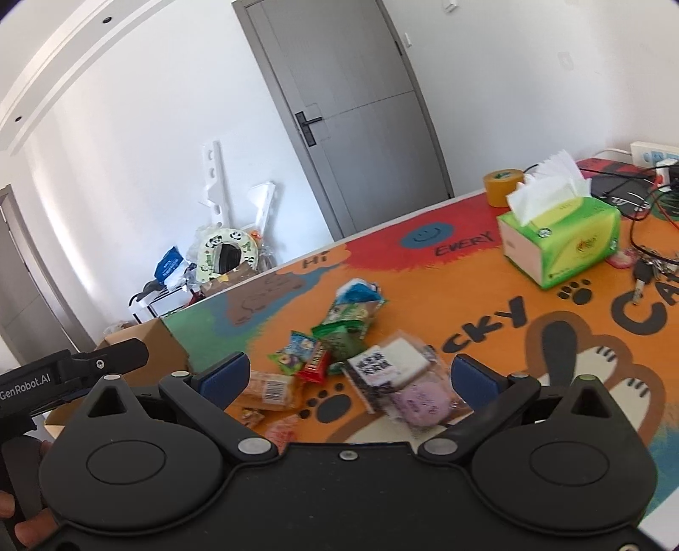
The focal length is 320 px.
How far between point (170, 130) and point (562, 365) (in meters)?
2.217

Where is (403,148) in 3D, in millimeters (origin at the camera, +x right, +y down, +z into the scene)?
(345, -826, 1856)

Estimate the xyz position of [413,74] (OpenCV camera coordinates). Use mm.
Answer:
(397, -1261, 1626)

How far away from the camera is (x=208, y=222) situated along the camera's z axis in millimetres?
1947

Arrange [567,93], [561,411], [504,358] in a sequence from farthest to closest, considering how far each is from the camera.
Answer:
[567,93] → [504,358] → [561,411]

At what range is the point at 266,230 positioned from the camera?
6.583 ft

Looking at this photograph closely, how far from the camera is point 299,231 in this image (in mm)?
2039

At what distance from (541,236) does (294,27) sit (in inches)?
77.55

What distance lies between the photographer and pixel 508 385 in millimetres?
86

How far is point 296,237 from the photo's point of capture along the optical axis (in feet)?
6.751

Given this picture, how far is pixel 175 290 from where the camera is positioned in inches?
75.76

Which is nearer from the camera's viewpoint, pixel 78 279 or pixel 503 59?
pixel 503 59

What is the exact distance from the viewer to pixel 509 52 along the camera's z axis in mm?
725

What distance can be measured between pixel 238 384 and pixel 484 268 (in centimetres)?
34.1

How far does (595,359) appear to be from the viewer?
19.9cm

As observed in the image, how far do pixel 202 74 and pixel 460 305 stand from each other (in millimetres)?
2054

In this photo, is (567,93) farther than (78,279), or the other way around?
(78,279)

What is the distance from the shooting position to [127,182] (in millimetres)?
1761

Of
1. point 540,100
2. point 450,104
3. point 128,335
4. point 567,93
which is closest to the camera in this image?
point 128,335

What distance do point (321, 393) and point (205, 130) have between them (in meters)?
1.949

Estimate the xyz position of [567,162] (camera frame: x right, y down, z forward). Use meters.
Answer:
(0.256, -0.138, 0.287)

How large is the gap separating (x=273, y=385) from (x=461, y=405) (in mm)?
174

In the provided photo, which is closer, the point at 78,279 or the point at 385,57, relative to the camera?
the point at 385,57
